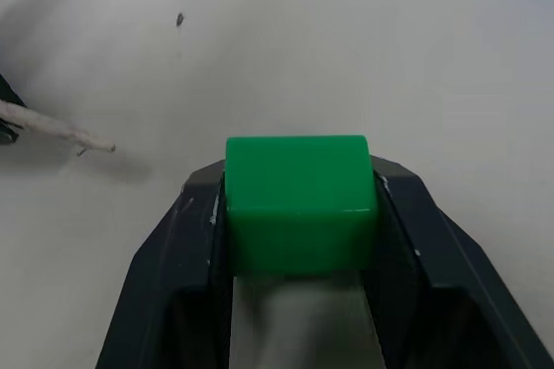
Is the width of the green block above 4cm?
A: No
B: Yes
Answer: A
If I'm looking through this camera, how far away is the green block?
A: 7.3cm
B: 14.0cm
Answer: A
